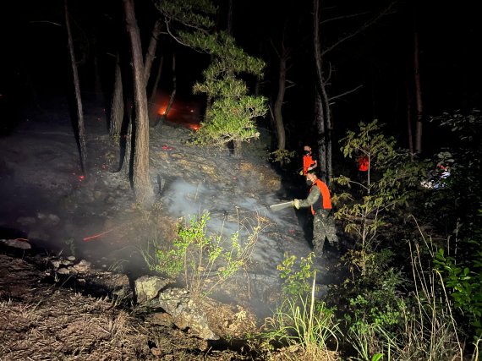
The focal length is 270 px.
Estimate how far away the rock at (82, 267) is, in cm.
520.3
